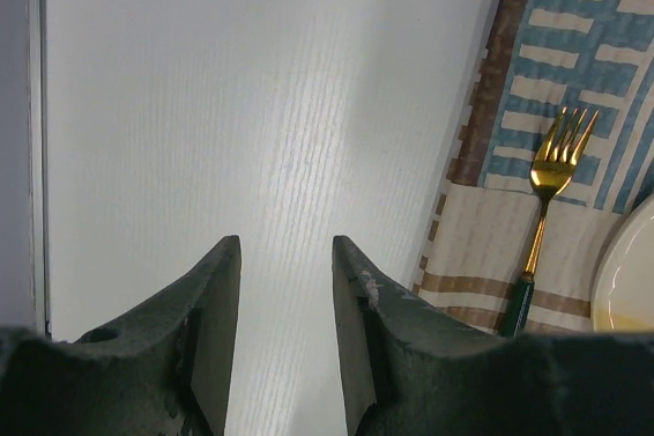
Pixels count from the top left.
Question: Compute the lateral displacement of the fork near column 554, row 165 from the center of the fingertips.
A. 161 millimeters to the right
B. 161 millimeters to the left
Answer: A.

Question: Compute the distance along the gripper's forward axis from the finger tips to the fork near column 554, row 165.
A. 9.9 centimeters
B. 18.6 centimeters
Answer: A.

